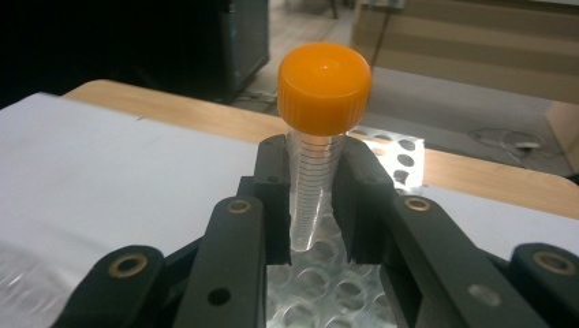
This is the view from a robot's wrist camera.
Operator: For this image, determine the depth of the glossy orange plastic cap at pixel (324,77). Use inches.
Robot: 2.2 inches, roughly.
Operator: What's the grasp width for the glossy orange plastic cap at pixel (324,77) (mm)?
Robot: roughly 17 millimetres
